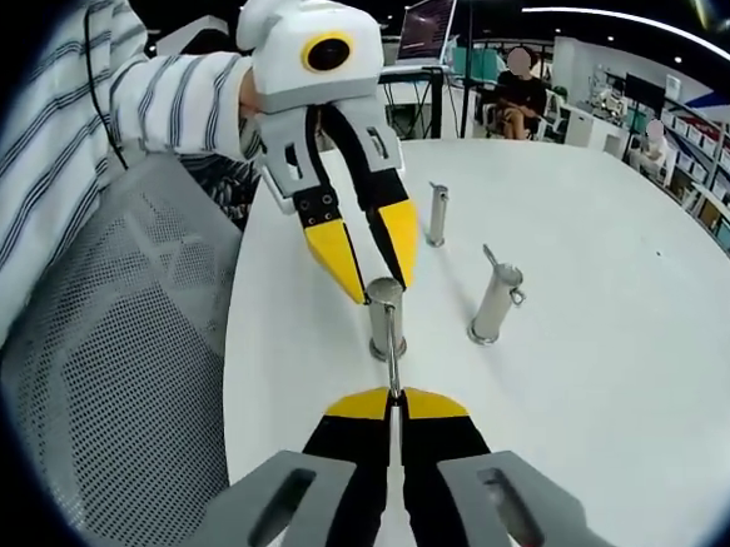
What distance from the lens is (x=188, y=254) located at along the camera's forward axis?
9.54 inches

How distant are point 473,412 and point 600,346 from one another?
0.447 feet

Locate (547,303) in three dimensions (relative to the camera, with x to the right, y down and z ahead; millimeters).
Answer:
(165, 28, 198)

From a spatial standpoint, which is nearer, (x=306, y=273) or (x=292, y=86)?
(x=292, y=86)

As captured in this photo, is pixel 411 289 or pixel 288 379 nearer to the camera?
pixel 288 379

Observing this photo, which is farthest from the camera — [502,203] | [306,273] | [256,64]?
[502,203]

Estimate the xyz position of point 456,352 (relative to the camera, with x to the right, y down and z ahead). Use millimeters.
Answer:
(66, 58, 179)

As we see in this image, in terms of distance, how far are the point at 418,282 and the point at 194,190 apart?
280 millimetres

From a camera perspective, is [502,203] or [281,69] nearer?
[281,69]

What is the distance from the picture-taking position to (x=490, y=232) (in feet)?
0.911

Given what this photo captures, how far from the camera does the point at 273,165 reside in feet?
0.440

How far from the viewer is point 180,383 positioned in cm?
17.4

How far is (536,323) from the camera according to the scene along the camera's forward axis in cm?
18.6

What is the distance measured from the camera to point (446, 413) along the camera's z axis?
8.3 cm

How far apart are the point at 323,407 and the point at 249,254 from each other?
19.5 cm

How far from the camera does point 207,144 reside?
7.53 inches

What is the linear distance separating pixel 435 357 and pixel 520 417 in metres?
0.076

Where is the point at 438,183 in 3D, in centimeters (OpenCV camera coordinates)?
(10.9, -13.6, 37.1)

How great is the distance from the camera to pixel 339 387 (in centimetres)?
16.8

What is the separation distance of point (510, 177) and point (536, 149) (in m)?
0.276

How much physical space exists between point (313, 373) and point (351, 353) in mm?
31

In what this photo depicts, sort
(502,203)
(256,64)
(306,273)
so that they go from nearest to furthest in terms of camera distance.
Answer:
1. (256,64)
2. (306,273)
3. (502,203)

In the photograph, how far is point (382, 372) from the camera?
17.4 centimetres
